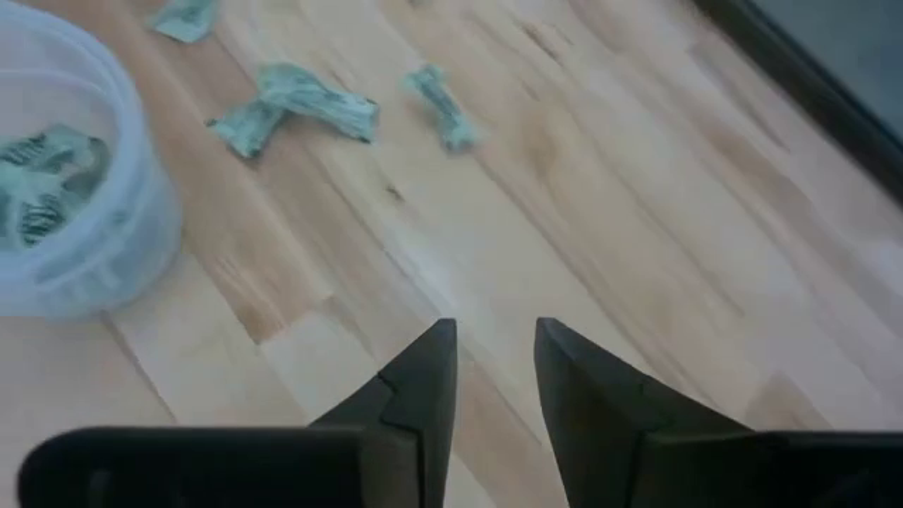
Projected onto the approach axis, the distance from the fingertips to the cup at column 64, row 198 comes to 90 millimeters.
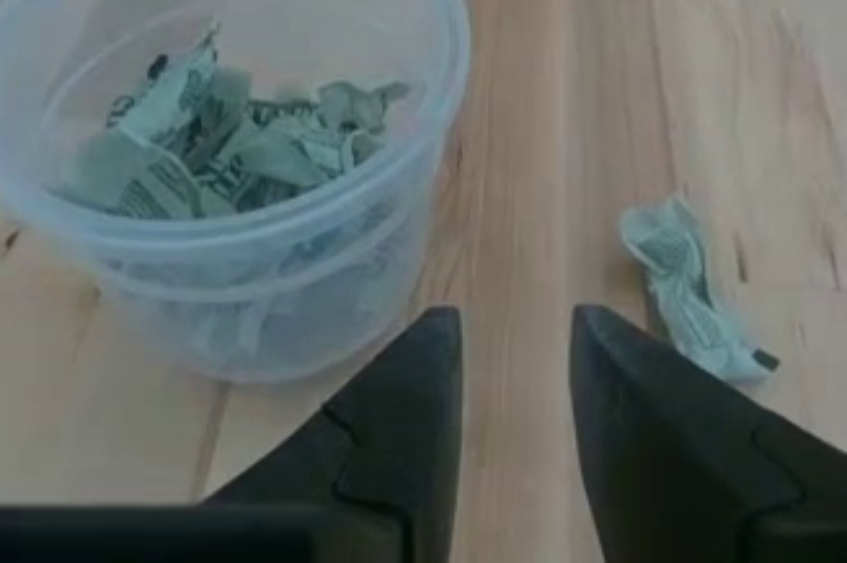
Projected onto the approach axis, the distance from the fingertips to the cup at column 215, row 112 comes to 98 millimeters.
